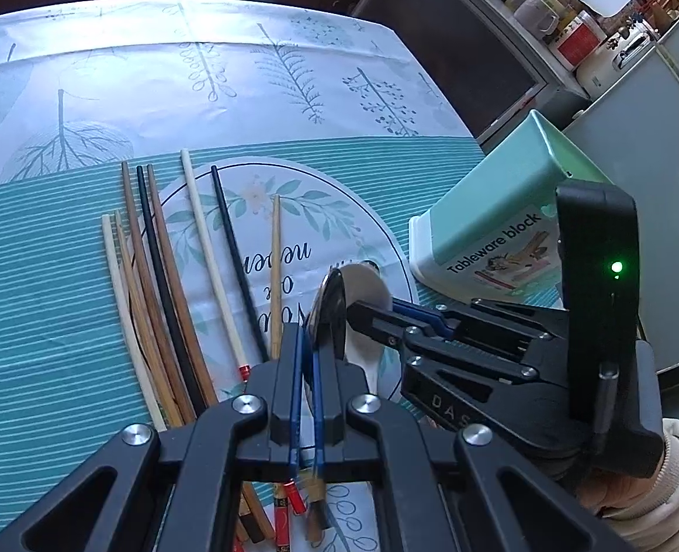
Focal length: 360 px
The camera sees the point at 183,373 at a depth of 164 millimetres.
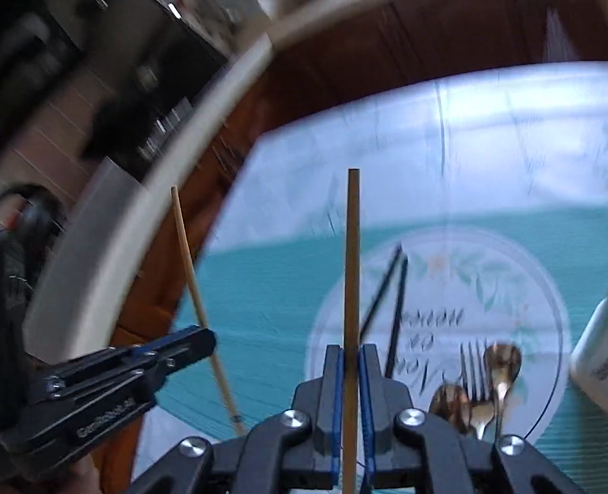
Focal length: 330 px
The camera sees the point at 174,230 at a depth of 526 millimetres.
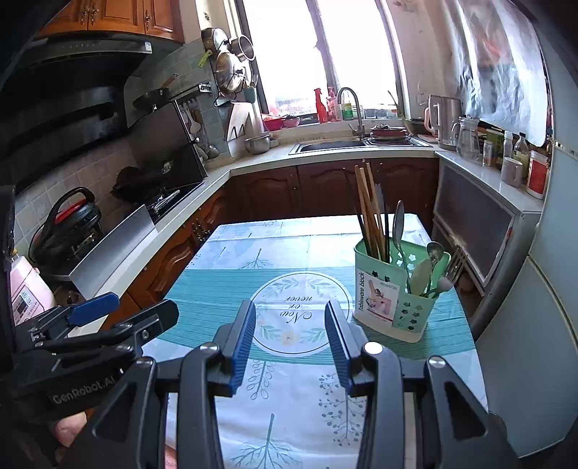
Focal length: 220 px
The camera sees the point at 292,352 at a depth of 303 millimetres.
